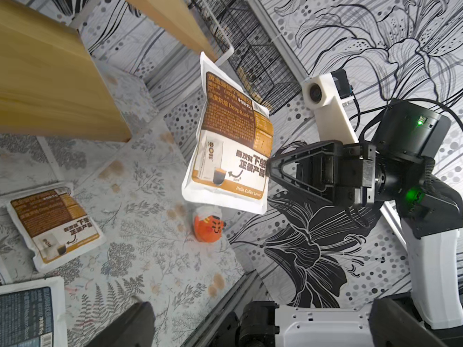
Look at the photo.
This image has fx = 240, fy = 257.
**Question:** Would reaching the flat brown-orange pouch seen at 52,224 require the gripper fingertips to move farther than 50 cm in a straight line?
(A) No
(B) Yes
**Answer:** A

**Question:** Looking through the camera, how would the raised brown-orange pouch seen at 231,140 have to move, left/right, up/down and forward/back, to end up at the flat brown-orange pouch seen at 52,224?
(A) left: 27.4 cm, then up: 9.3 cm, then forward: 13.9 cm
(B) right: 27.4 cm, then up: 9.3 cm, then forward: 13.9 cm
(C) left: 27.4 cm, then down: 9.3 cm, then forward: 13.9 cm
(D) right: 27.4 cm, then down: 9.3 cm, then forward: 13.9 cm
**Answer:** C

